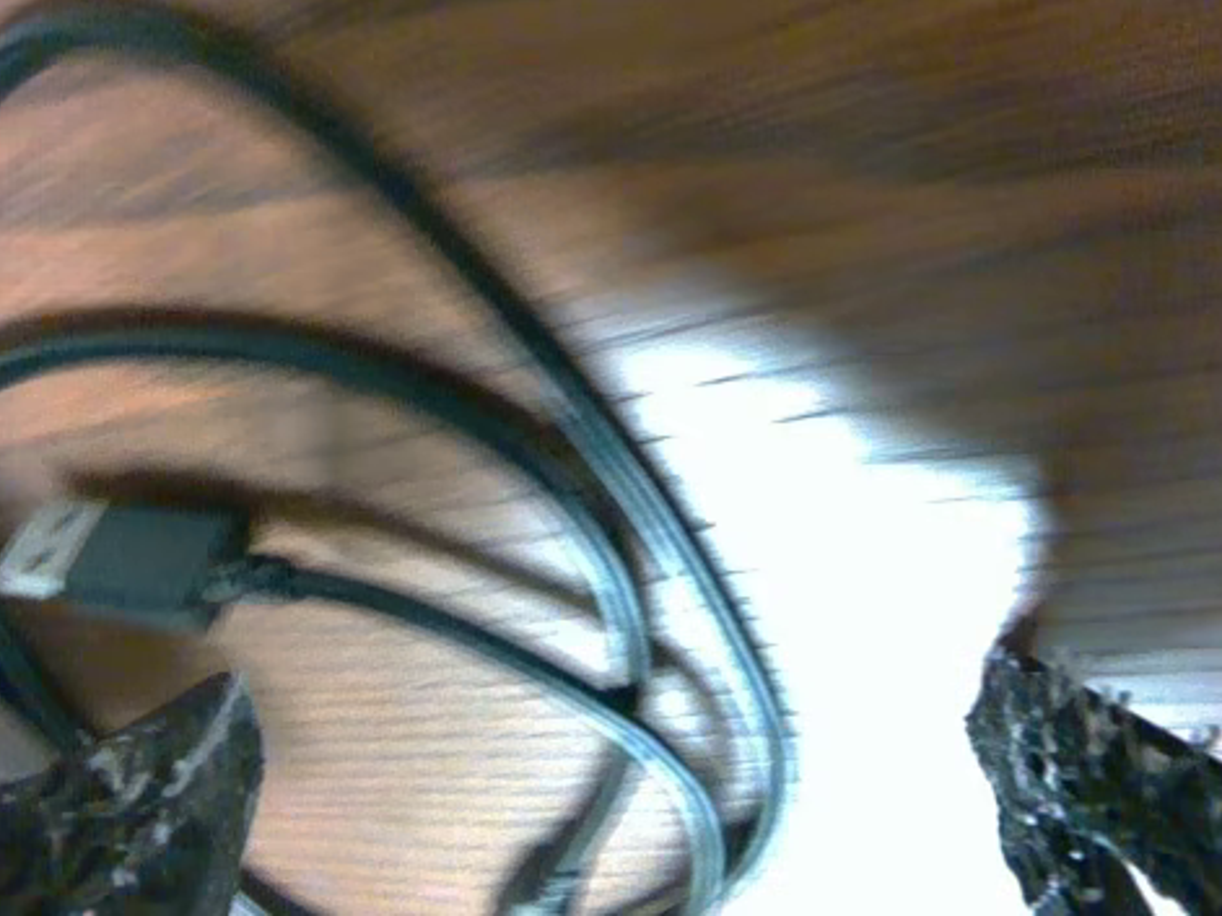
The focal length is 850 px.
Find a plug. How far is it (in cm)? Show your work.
Location: (136, 561)
Edges: (111, 618), (121, 507)
Apparent span = √((121 - 111)² + (618 - 507)²) = 111 px
Real span ≈ 1.4 cm
Depth = focal length · real span / apparent span = 850 · 1.4 / 111 = 10.7 cm
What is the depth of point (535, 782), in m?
0.117
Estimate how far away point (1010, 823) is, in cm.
8.9
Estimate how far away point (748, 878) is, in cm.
11.5
